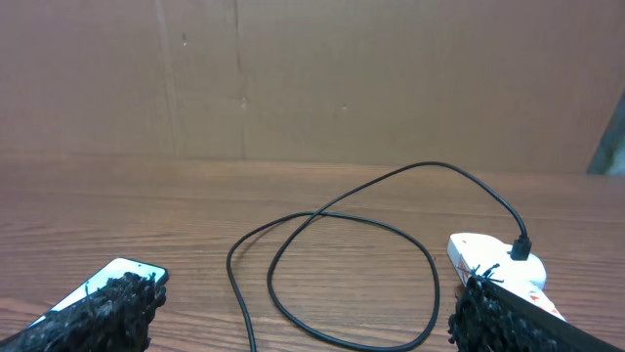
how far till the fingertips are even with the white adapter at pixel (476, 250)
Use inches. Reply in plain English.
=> Ignoring sideways offset, the white adapter at pixel (476, 250) is ahead of the fingertips along the approach axis by 7.2 inches.
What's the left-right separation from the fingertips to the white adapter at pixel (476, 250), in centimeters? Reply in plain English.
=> Lining my fingers up with the white adapter at pixel (476, 250) takes a sideways move of 16.4 centimeters right.
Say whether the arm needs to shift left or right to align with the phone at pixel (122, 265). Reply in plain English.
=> Relative to the gripper, the phone at pixel (122, 265) is on the left.
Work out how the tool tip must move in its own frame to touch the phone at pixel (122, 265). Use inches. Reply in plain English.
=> Measured from the fingertips in the end effector's frame, the phone at pixel (122, 265) lies 8.4 inches left, 6.7 inches down and 8.2 inches forward.
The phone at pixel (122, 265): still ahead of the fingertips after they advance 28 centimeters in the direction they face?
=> No.
